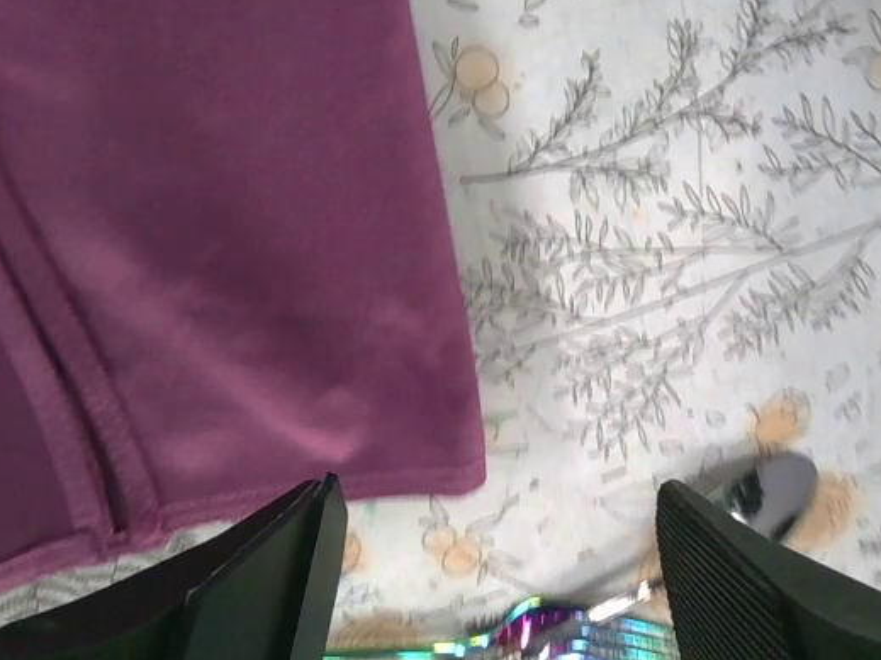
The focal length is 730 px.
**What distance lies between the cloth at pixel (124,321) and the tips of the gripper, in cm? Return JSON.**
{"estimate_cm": 10.2}

